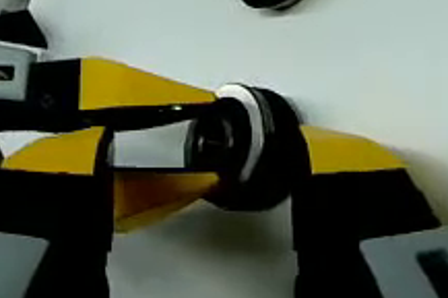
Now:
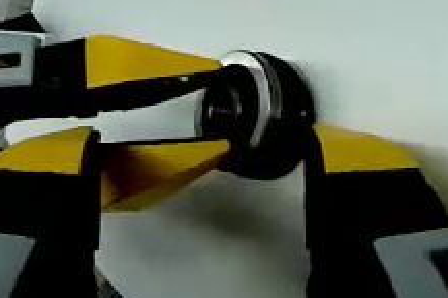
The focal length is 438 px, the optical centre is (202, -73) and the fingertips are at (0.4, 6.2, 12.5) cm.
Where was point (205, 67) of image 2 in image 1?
[200, 98]
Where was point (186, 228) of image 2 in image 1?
[177, 248]
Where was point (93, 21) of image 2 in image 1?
[92, 33]
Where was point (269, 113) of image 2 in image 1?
[261, 149]
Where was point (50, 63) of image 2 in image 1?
[44, 80]
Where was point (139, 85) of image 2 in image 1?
[132, 111]
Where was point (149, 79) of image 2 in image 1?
[143, 106]
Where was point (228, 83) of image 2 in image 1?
[221, 115]
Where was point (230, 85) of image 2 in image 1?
[223, 117]
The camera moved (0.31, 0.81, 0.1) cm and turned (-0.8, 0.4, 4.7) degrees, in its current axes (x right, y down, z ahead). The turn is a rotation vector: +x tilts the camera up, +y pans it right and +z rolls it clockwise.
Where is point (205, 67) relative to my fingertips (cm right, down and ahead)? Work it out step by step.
In image 1: (200, 98)
Lens distortion: too large to triangulate
Estimated depth: about 14.0 cm
Right of the camera = (x - centre x) * depth / focal length = (205 - 202) * 14.0 / 438 = 0.1 cm
Down from the camera = (y - centre y) * depth / focal length = (67 - (-73)) * 14.0 / 438 = 4.5 cm
From the fingertips = (right, down, depth) - fingertips = (0.1, 4.5, 14.0) - (0.4, 6.2, 12.5) = (-0.3, -1.7, 1.5) cm
Between the fingers? maybe
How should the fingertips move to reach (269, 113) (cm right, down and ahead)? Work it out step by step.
In image 1: (261, 149)
Lens distortion: too large to triangulate
Estimated depth: about 12.0 cm
Right of the camera: about 2.0 cm
Down from the camera: about 5.5 cm
From the fingertips = (right, down, depth) - fingertips = (2.0, 5.5, 12.0) - (0.4, 6.2, 12.5) = (1.6, -0.7, -0.5) cm
Between the fingers? yes
